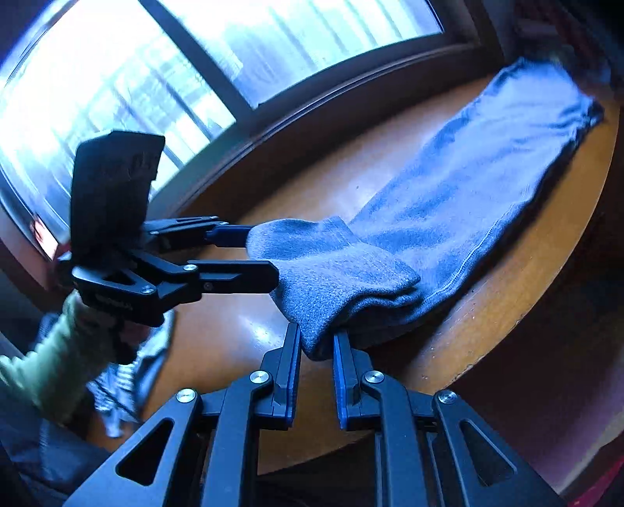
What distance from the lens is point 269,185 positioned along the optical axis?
46.2 cm

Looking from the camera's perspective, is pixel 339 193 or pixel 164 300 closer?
pixel 164 300

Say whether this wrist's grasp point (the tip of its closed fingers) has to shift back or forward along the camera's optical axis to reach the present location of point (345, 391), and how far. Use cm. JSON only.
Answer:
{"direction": "back", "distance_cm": 5.5}

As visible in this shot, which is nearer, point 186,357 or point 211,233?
point 211,233

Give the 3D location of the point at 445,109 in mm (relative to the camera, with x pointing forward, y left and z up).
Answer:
(322, -241, 287)

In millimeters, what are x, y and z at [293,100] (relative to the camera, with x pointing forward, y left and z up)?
(430, 43, 356)

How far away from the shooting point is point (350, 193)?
0.993 ft

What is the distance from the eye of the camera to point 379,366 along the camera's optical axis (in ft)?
0.525

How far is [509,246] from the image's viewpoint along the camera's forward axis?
0.151 m

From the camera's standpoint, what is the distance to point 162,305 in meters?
0.116

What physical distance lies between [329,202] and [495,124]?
0.920 feet

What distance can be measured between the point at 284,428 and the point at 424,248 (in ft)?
0.594

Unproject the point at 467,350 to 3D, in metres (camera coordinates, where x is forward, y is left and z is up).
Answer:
(0.132, -0.105, -0.058)

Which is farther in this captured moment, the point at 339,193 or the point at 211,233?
the point at 339,193

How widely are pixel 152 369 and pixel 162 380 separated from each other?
33 mm

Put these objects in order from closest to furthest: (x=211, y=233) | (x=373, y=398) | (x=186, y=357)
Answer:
(x=373, y=398) < (x=211, y=233) < (x=186, y=357)

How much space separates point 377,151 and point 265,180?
0.748 ft

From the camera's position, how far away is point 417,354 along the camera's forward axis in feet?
0.495

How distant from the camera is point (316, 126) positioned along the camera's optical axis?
410 mm

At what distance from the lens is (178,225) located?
0.654 feet

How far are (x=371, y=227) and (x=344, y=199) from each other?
7.9cm

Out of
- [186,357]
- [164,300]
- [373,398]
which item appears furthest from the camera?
[186,357]

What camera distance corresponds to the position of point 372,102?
0.400m

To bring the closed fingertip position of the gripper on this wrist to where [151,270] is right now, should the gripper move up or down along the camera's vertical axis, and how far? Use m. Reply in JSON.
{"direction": "up", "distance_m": 0.034}

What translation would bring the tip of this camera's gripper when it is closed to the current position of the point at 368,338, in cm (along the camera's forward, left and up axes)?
(1.0, -3.2, -0.7)

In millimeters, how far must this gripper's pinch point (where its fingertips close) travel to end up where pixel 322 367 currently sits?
68
